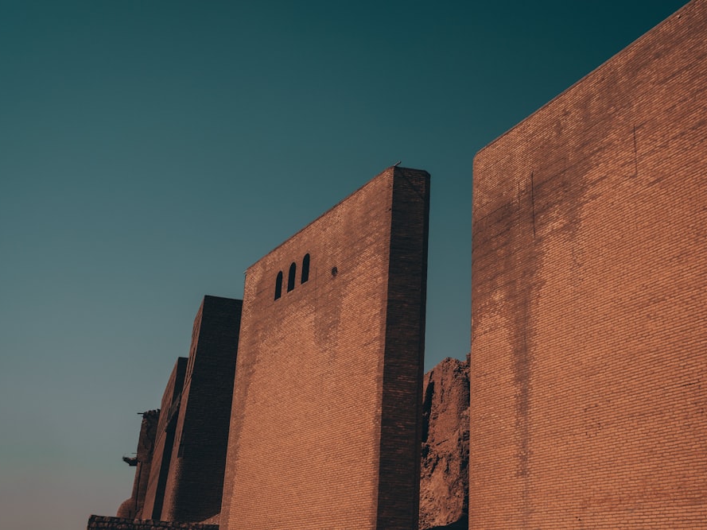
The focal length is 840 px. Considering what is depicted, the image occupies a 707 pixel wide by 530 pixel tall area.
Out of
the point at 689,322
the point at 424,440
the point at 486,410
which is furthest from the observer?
the point at 424,440

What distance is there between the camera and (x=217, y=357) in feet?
74.0

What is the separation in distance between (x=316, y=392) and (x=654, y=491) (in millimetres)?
7131

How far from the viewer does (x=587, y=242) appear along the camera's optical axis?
415 inches

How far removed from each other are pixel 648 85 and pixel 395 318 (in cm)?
535

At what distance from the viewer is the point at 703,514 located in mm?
8285

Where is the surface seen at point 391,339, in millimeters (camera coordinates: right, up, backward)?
(610, -1195, -13355)

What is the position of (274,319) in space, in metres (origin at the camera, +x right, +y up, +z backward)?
(-1.62, -1.13, -17.22)

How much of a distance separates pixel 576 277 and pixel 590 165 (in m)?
1.48

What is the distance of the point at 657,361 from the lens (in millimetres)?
9184

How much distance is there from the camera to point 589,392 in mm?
9931

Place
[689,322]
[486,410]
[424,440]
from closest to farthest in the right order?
[689,322], [486,410], [424,440]

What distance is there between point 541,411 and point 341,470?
416cm

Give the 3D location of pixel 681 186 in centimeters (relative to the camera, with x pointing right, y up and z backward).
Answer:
(372, 89, -947)

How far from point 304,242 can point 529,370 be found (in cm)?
694

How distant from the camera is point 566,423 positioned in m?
10.1

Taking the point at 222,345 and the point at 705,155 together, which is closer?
the point at 705,155

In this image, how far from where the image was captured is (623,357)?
9.60 m

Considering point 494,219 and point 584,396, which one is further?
point 494,219

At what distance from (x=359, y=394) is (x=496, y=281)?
317cm

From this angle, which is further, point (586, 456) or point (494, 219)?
point (494, 219)

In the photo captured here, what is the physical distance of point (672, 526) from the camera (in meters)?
8.54

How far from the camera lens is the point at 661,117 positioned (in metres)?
9.94
